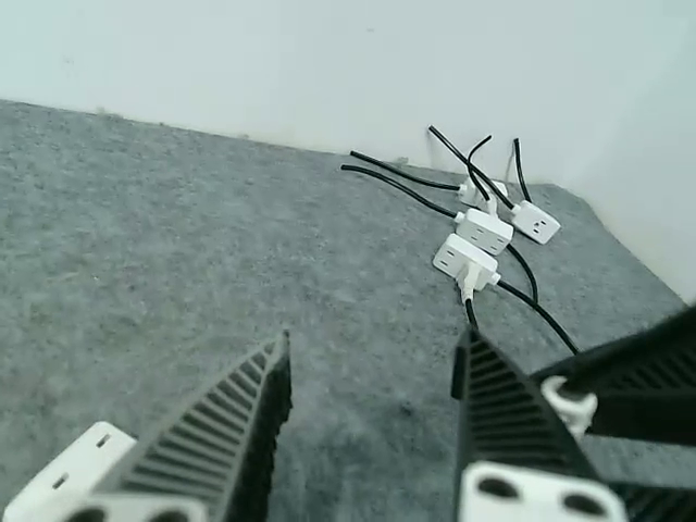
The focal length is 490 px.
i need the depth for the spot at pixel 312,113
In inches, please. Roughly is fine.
About 19 inches.

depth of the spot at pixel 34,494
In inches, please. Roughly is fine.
About 6 inches.

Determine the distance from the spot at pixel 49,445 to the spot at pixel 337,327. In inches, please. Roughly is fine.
About 6 inches.

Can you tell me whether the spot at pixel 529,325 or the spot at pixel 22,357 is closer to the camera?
The spot at pixel 22,357.

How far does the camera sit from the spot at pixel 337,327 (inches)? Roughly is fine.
About 12 inches.

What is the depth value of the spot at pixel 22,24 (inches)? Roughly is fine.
About 13 inches.

